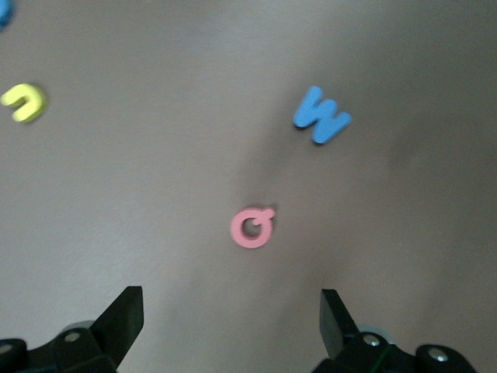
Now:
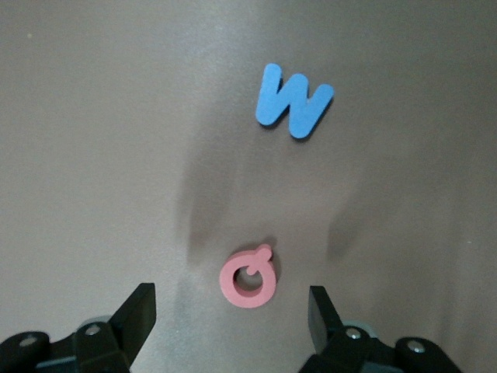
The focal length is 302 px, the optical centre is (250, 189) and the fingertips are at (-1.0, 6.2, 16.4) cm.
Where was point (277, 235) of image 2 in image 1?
[281, 203]
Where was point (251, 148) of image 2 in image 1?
[281, 139]
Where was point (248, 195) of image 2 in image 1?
[269, 171]
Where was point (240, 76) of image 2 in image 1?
[290, 89]
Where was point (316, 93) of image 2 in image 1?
[339, 116]
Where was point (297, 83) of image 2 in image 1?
[328, 105]
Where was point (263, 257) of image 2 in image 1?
[267, 215]
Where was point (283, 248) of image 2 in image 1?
[283, 213]
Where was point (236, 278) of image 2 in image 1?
[243, 225]
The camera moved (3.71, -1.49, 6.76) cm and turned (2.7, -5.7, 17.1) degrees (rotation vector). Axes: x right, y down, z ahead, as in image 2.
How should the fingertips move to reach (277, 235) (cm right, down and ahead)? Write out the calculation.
In image 1: (281, 203)
Lens distortion: small
Corrected for the turn = (281, 203) rotated by (-2.7, 5.7, -17.1) degrees = (316, 203)
Shift in x = 316 − 277 = 39 px
Pixels from centre = 316 − 250 = 66 px
Depth = (focal length × move right − pixels from centre × move ahead) / shift = (302 × 3.71 − 66 × 6.76) / 39 = (1120.42 − 446.16) / 39 = 674.26 / 39 = 17.3 cm
Right of the camera = (x − centre x) × depth / focal length = (277 − 250) × 17.3 / 302 = 1.5 cm
Down from the camera = (y − centre y) × depth / focal length = (235 − 189) × 17.3 / 302 = 2.6 cm
From the fingertips = (right, down, depth) − fingertips = (1.5, 2.6, 17.3) − (-1.0, 6.2, 16.4) = (2.5, -3.6, 0.9) cm
Is that point where the fingertips would close? no
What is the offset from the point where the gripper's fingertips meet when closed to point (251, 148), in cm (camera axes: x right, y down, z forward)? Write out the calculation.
In image 1: (281, 139)
Lens distortion: small
Corrected for the turn = (281, 139) rotated by (-2.7, 5.7, -17.1) degrees = (297, 141)
Shift in x = 297 − 251 = 46 px
Pixels from centre = 297 − 250 = 47 px
Depth = (focal length × move right − pixels from centre × move ahead) / shift = (302 × 3.71 − 47 × 6.76) / 46 = (1120.42 − 317.72) / 46 = 802.7 / 46 = 17.4 cm
Right of the camera = (x − centre x) × depth / focal length = (251 − 250) × 17.4 / 302 = 0.1 cm
Down from the camera = (y − centre y) × depth / focal length = (148 − 189) × 17.4 / 302 = -2.4 cm
From the fingertips = (right, down, depth) − fingertips = (0.1, -2.4, 17.4) − (-1.0, 6.2, 16.4) = (1.1, -8.6, 1.0) cm
Is that point where the fingertips would close? no
